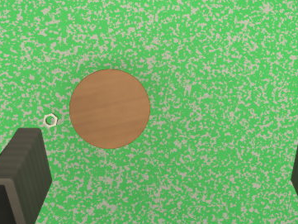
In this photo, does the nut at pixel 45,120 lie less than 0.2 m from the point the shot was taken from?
Nope
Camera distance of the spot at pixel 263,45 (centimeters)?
Roughly 29 cm from the viewpoint.
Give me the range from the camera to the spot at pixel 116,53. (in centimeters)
I'd say 28 cm.
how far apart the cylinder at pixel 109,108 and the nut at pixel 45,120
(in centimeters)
I get 9 cm.
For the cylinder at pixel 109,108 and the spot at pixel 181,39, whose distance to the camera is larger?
Probably the spot at pixel 181,39.
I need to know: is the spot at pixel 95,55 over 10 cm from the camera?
Yep
